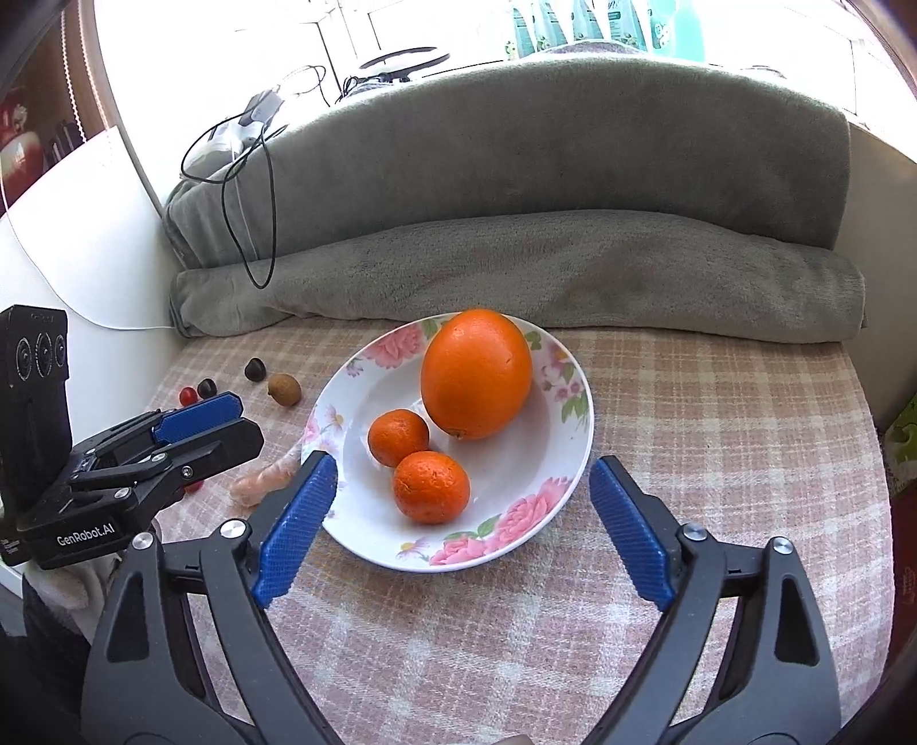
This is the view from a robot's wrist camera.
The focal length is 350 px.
The large orange at (475, 373) is approximately 62mm in width.
